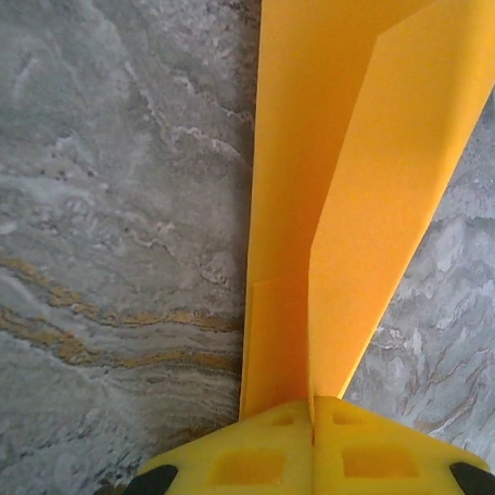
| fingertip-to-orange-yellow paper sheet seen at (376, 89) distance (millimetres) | 79 |
